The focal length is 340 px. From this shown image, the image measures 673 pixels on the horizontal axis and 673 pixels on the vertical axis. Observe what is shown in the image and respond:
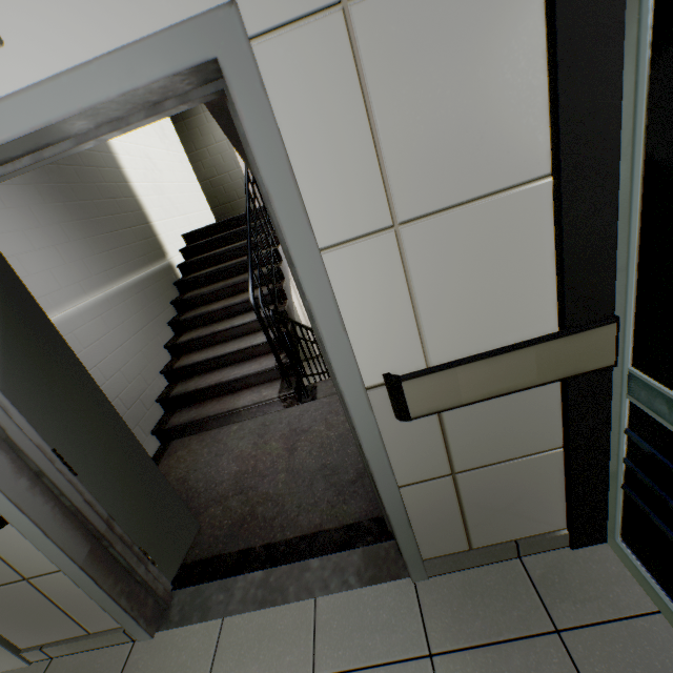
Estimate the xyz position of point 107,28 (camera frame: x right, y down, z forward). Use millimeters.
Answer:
(-514, -692, 757)

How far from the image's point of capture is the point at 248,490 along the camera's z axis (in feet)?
8.07

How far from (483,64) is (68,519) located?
225cm

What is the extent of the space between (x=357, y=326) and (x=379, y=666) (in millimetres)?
1420

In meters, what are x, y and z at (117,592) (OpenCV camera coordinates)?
(-1.06, 1.24, 1.63)

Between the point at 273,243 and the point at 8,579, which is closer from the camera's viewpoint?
the point at 8,579

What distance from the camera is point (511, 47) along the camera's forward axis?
0.79 metres

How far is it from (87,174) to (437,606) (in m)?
4.66

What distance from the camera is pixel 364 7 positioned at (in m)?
0.75

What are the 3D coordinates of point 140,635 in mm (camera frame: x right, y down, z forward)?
(-1013, 1545, 1737)

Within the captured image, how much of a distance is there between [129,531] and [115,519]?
13 cm

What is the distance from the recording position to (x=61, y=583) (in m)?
1.58

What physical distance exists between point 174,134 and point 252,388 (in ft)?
17.3

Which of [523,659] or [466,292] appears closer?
[466,292]

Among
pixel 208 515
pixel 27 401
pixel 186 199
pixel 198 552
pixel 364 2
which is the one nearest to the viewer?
pixel 364 2

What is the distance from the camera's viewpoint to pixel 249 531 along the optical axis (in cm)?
214

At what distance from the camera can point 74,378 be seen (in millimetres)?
1705

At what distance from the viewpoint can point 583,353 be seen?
1079mm

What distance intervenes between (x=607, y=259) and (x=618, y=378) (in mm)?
414

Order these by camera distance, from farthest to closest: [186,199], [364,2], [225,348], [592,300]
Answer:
[186,199], [225,348], [592,300], [364,2]

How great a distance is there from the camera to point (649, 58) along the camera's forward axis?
0.75 m

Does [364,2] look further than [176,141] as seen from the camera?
No

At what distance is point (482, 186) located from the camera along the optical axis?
36.0 inches
